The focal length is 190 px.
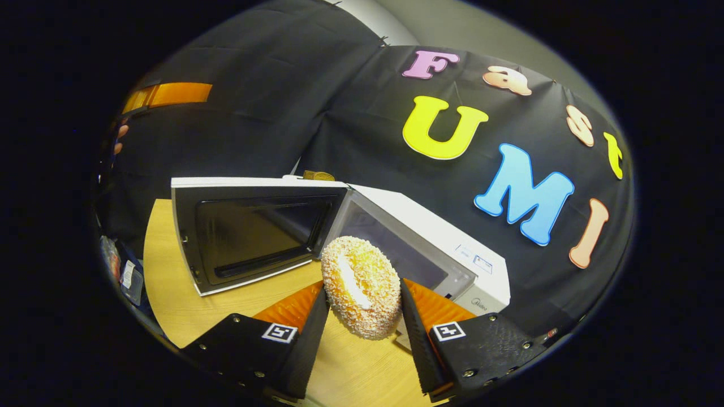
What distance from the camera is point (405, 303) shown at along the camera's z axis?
0.110m

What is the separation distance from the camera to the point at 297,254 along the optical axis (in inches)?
14.76

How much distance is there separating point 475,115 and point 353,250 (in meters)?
0.750

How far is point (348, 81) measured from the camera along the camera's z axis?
33.55 inches

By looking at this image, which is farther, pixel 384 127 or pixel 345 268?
pixel 384 127

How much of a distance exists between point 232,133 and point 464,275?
1.323 meters

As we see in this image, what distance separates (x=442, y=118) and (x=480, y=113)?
172 mm

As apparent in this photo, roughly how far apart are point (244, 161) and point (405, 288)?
1260mm

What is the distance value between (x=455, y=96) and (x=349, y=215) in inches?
28.71

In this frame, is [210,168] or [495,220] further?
[210,168]

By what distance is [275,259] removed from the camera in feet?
1.043

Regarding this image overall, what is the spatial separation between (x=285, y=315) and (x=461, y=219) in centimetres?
63.1

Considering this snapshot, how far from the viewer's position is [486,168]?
51.5 cm

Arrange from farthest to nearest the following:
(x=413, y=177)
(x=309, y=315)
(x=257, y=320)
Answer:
(x=413, y=177)
(x=309, y=315)
(x=257, y=320)

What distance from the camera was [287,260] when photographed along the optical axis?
0.340 m

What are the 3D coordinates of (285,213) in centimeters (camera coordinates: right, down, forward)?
(-12.9, 1.0, 28.5)

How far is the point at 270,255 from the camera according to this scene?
1.010ft

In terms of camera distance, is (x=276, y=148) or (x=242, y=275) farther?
(x=276, y=148)

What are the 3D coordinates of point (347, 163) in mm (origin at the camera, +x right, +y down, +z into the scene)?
(-75, -251, 862)

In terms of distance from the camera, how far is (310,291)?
118mm

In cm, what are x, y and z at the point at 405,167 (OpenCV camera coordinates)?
(17.9, -19.1, 70.1)

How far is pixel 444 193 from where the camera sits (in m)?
0.611

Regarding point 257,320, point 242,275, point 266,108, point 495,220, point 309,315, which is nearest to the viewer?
point 257,320
